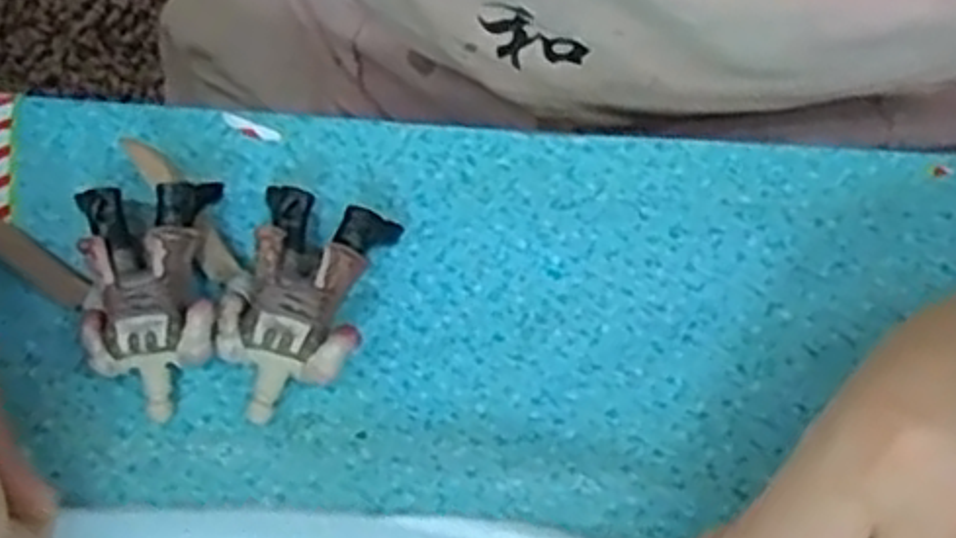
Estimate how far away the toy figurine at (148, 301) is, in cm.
30.0
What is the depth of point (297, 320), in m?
0.293
